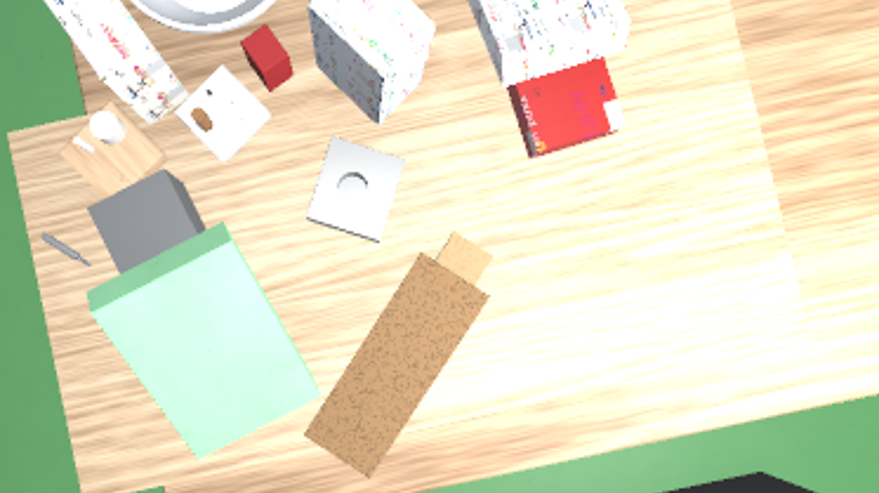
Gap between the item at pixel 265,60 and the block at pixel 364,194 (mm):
70mm
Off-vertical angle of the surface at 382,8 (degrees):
90°
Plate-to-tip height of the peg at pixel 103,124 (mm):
32mm
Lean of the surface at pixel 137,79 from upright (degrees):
0°
